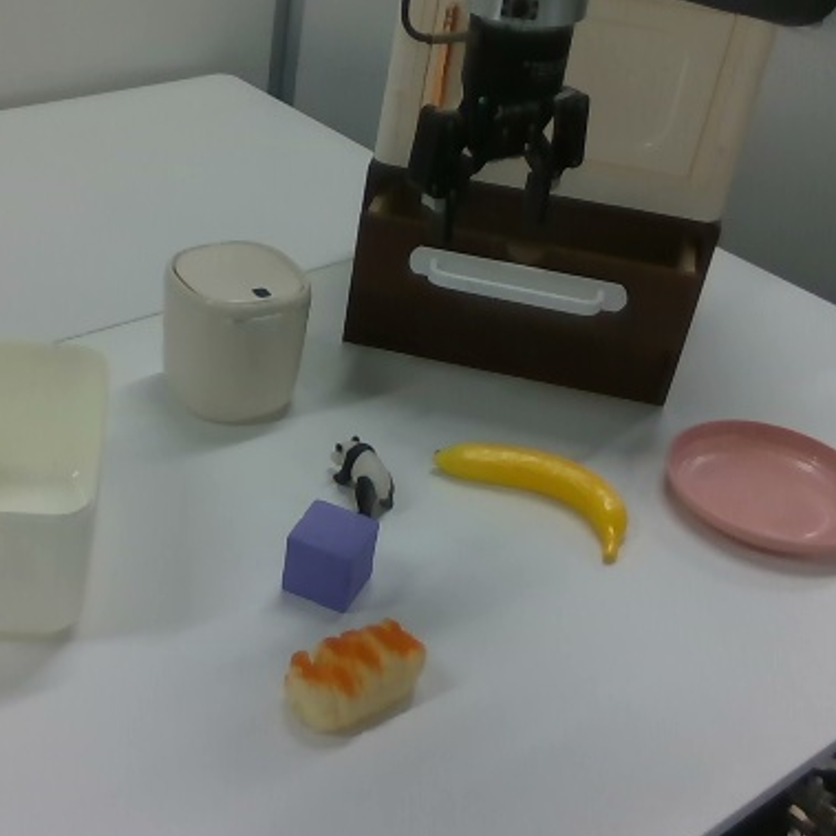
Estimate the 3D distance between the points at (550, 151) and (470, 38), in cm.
11.4
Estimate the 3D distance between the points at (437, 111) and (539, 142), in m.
0.093
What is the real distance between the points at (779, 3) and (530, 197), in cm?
39.1
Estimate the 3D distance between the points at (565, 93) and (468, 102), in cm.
9.5
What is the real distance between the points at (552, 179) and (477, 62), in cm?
13.5
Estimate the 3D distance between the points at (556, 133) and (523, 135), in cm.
5.3
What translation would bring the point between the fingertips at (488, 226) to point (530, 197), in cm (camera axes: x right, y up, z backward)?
3.6, 2.5, -1.4
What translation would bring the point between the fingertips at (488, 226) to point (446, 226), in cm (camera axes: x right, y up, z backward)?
-3.8, -0.5, 3.6
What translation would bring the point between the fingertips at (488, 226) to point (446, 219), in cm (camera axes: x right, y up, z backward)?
-3.8, 0.0, 3.8
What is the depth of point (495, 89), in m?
0.966
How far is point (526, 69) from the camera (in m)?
0.953
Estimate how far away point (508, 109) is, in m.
0.993
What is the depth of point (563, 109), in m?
1.029
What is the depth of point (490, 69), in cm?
96.2
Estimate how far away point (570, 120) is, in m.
1.028
